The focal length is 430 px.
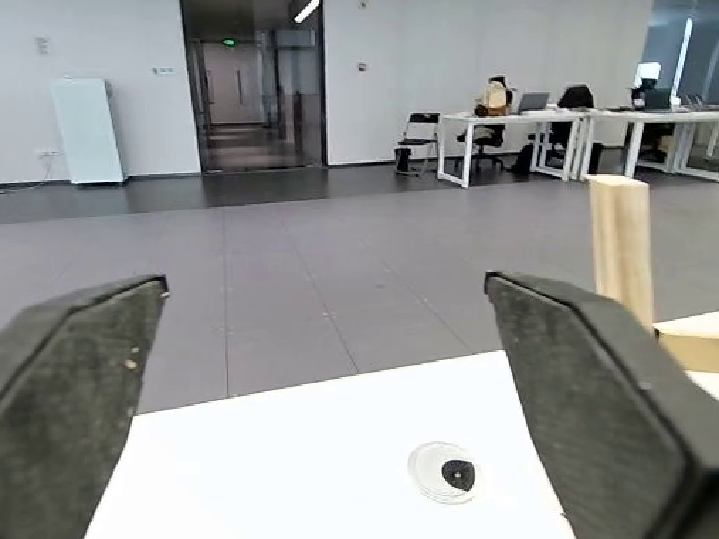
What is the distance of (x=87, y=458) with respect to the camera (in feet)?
0.222

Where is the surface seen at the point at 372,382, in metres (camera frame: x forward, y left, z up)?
(0.479, -0.014, -0.126)

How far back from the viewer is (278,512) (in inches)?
12.85

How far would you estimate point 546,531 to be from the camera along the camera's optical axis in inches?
12.35

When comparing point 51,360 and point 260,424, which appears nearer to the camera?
point 51,360

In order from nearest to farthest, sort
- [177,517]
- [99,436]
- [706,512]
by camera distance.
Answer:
[706,512], [99,436], [177,517]

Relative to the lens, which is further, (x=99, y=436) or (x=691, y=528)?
(x=99, y=436)

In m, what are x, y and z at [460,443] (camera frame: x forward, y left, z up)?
(0.395, -0.093, -0.160)

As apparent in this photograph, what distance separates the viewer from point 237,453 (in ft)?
1.258

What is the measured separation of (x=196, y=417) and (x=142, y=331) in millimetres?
385

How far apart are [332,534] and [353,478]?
0.052 m

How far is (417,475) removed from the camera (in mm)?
361

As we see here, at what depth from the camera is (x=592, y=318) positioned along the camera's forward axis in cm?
6.6

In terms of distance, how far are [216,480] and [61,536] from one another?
33.5 centimetres

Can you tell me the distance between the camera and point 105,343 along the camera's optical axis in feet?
0.242

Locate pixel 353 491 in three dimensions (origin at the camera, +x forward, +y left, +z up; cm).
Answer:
(34.6, 0.5, -18.0)

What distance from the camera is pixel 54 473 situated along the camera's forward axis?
0.060 m

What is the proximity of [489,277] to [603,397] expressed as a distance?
0.041 meters

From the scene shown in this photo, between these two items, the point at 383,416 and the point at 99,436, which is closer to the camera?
the point at 99,436

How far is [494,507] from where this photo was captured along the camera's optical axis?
33.2 centimetres

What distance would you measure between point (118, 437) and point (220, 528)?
0.293 meters

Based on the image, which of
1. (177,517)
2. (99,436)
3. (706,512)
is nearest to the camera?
(706,512)

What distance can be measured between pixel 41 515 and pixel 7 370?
0.065ft
